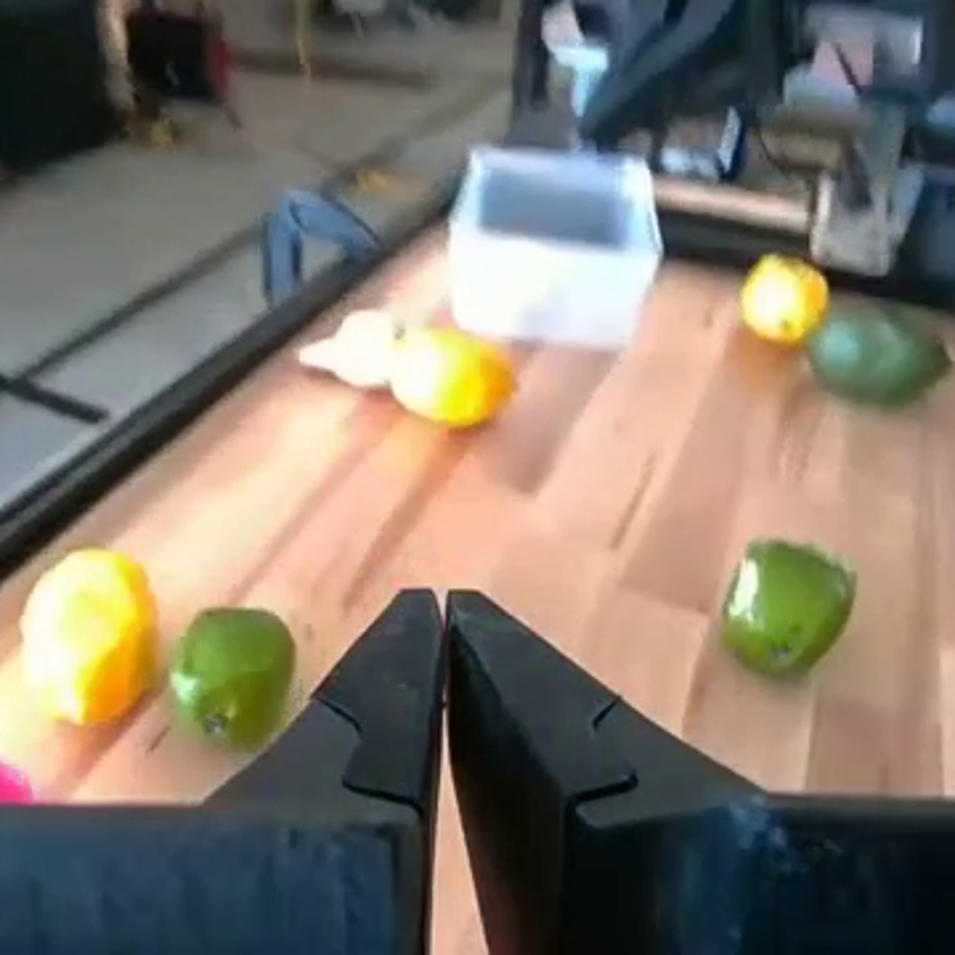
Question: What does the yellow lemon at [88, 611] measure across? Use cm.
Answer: 4.4 cm

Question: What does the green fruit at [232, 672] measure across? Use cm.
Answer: 4.1 cm

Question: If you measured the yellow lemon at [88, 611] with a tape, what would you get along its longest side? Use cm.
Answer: 6.2 cm

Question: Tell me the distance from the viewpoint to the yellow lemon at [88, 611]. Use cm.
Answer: 29.4 cm

